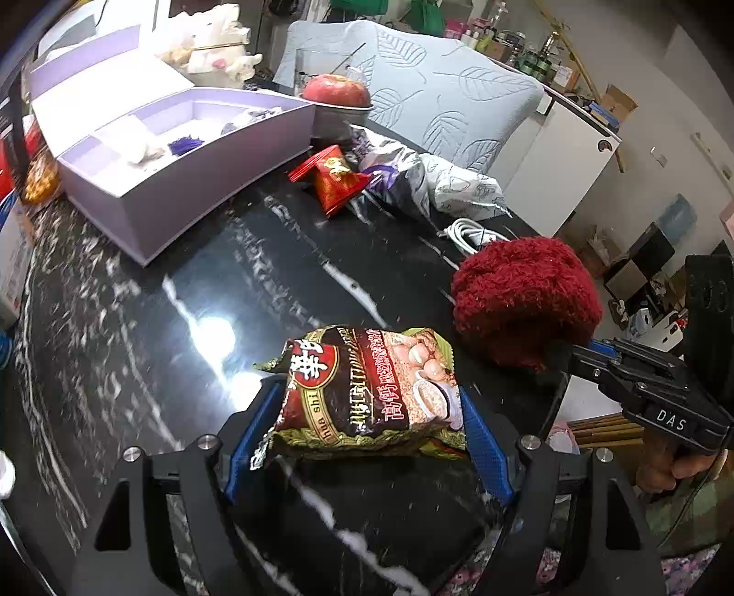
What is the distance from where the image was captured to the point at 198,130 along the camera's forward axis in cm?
26.5

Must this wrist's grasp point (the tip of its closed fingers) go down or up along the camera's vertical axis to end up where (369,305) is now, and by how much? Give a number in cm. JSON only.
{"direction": "up", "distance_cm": 3.8}

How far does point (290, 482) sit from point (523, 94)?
573 mm

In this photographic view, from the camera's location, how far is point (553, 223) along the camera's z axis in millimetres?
1284

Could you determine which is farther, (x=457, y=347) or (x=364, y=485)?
(x=457, y=347)

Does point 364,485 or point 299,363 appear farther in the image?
point 364,485

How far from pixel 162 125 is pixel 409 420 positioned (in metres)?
0.436

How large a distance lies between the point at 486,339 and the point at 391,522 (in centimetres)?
11.6

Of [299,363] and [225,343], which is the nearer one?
[299,363]

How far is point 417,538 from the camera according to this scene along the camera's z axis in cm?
10.3

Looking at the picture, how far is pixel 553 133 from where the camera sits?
98.1 cm

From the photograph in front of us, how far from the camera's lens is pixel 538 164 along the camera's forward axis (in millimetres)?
1140

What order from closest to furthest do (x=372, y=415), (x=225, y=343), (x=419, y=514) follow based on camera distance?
(x=372, y=415) < (x=419, y=514) < (x=225, y=343)

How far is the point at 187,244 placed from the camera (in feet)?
0.550

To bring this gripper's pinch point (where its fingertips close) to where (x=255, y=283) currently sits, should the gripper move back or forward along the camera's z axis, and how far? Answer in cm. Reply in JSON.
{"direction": "forward", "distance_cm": 3.3}

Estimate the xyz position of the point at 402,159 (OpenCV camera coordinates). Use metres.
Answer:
(0.031, -0.129, 0.215)

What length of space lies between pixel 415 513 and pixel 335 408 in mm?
80

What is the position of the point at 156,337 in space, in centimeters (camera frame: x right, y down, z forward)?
(-11.9, 1.6, 12.7)

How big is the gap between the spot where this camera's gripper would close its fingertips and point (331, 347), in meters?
0.042

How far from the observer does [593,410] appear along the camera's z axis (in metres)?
1.060

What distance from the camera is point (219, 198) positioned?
193mm

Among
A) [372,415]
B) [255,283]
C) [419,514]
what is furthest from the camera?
[255,283]

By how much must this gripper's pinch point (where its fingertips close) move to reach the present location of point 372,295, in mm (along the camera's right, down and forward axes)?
(5, -44, 49)

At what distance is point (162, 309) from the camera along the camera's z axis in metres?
0.137

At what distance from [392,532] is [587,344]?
0.533ft

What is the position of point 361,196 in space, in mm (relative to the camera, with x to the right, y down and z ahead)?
(-4, -102, 240)

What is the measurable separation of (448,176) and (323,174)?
0.100 metres
